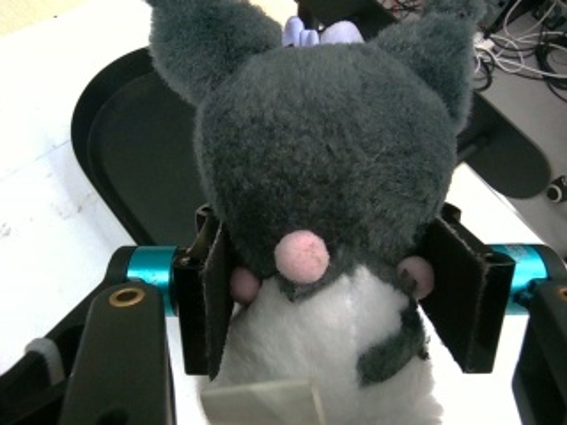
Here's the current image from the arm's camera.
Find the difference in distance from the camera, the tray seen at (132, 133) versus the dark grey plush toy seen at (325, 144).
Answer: 258 millimetres
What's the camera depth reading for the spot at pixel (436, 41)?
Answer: 78 millimetres
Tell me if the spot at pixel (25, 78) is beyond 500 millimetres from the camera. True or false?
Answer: False
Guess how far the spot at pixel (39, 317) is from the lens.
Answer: 269 millimetres
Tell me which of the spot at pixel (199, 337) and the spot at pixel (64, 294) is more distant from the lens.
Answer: The spot at pixel (64, 294)
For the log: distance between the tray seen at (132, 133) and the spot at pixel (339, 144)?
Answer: 298 millimetres
